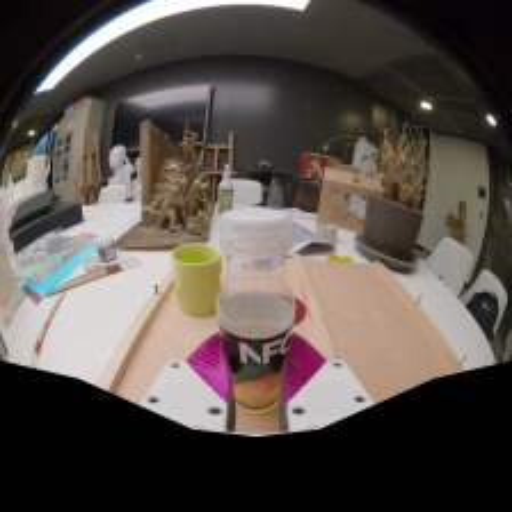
The real-world width of the yellow-green cup is close to 2.6 inches.
The distance from the wooden model at (177, 184) to the wooden table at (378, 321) is 24.1 inches.
The nearer to the camera, of the wooden model and the yellow-green cup, is the yellow-green cup.
